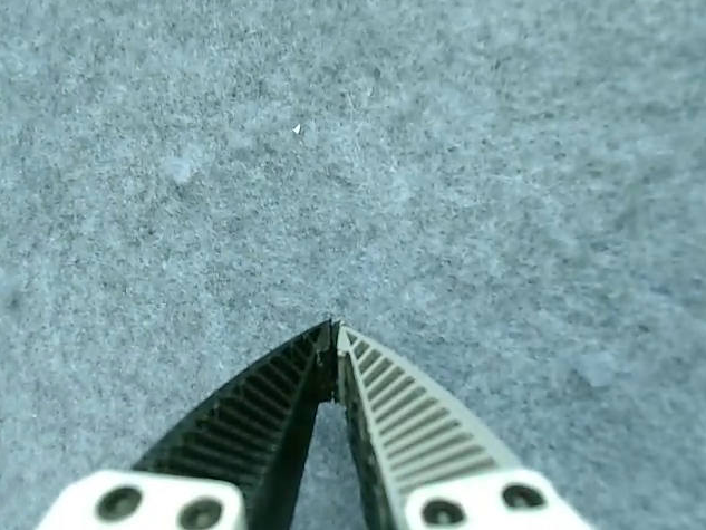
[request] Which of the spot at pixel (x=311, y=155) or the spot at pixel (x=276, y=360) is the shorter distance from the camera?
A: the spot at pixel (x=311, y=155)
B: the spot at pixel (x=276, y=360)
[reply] B: the spot at pixel (x=276, y=360)
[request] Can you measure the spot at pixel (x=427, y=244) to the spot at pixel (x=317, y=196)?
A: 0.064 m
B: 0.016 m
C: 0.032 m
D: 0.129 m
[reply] C: 0.032 m
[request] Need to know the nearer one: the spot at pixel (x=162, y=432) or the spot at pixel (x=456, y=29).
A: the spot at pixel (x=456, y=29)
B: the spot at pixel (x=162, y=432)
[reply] A: the spot at pixel (x=456, y=29)
